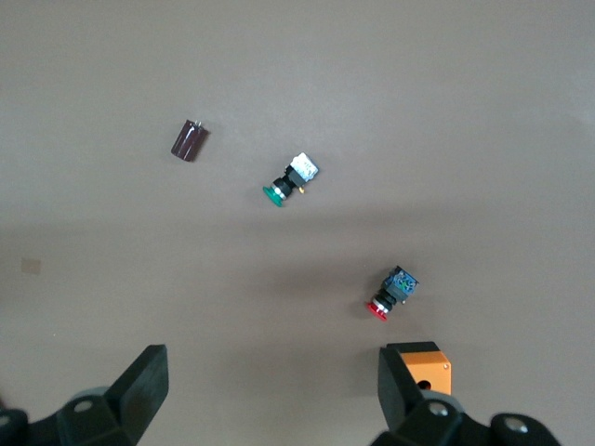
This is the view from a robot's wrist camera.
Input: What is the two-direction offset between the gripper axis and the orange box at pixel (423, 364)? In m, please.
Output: 0.186 m to the right and 0.174 m down
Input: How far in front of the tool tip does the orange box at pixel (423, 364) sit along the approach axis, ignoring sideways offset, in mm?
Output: ~316 mm
